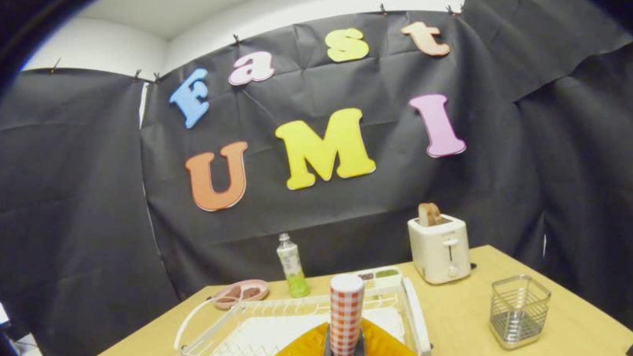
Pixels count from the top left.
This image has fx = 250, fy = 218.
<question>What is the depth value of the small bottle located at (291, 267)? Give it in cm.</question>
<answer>~67.9 cm</answer>
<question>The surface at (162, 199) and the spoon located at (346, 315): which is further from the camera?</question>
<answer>The surface at (162, 199)</answer>
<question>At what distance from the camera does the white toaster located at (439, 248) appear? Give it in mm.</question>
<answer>~536 mm</answer>
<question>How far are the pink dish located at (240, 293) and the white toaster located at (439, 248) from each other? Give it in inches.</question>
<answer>~25.4 in</answer>
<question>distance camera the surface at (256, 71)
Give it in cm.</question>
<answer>~105.8 cm</answer>
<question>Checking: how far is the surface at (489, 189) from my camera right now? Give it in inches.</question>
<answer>~34.0 in</answer>
